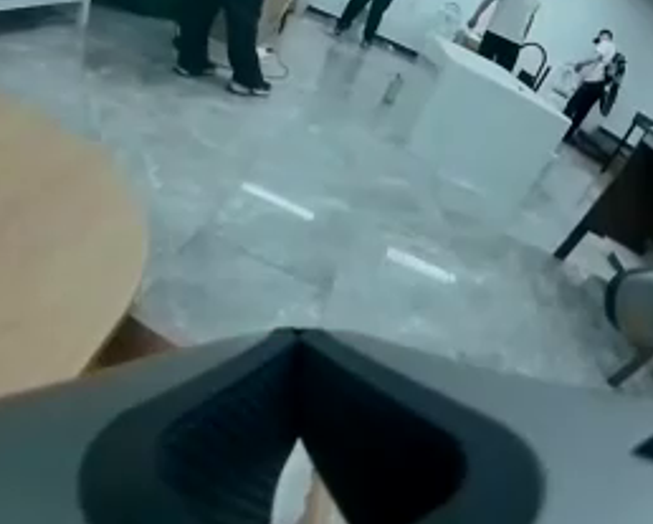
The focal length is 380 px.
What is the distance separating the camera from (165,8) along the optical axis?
203.1 centimetres

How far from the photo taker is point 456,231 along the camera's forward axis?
1.559m

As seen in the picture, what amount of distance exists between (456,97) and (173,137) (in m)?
1.373

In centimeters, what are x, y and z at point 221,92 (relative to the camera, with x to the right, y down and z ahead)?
(-50.2, -78.8, 163.8)

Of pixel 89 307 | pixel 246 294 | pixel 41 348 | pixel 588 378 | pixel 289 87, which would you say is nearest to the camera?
pixel 41 348

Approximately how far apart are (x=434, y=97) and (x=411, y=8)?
3.593 metres

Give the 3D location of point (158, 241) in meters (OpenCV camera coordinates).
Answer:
(-0.418, -0.037, 0.916)

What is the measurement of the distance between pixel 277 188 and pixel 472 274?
0.762 meters

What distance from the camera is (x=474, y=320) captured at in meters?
1.210

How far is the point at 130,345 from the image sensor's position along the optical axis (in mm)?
384

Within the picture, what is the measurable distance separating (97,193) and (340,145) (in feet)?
4.794

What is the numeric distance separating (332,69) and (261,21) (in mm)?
706

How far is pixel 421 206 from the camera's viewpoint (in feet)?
5.255

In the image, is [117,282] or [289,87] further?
[289,87]

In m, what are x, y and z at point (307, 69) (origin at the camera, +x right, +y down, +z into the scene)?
(-0.122, -1.320, 2.407)

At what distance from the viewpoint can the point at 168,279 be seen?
33.89 inches

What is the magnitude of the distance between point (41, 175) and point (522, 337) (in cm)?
134.2

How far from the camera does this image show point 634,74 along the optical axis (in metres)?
4.194

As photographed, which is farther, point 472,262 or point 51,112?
point 472,262

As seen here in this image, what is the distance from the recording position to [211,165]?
1219mm

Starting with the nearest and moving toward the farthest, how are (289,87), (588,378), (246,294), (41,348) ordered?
(41,348)
(246,294)
(588,378)
(289,87)

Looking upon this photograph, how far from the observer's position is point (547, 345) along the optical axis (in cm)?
125.7

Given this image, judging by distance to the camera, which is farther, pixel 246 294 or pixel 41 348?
pixel 246 294
